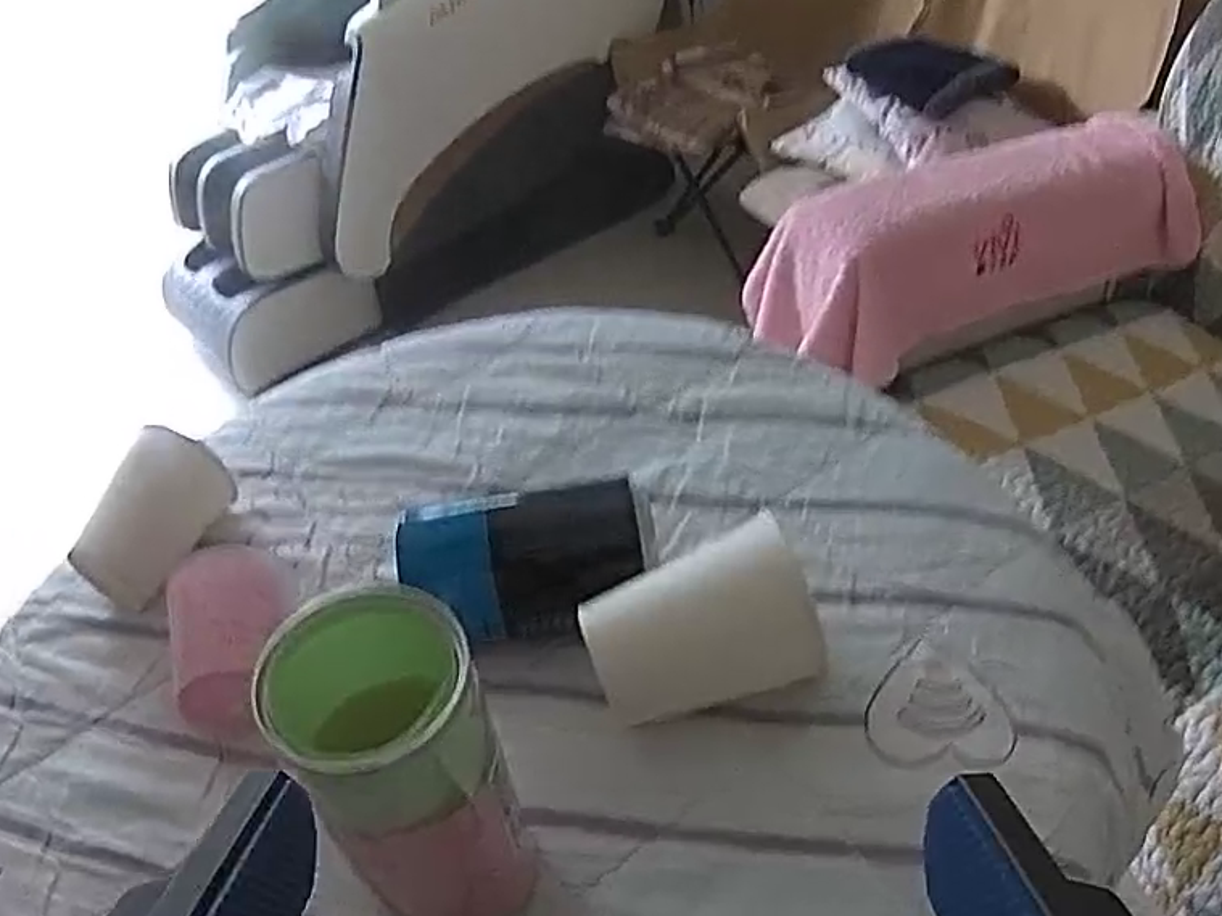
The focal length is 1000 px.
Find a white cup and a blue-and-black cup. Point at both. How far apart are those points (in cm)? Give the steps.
White cup: pixel (707, 638), depth ≈ 37.9 cm
Blue-and-black cup: pixel (528, 554), depth ≈ 42.0 cm
Difference across the image ≈ 7.8 cm
Depth difference = 42.0 - 37.9 = 4.1 cm
Distance = sqrt(difference across the image^2 + depth difference^2) = sqrt(7.8^2 + 4.1^2) = 8.8 cm
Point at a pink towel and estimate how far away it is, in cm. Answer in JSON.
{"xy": [970, 235], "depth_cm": 101.6}
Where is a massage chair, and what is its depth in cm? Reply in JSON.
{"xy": [454, 76], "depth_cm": 173.0}
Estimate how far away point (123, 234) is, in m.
2.660
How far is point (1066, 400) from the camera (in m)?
1.036
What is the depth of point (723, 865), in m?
0.359
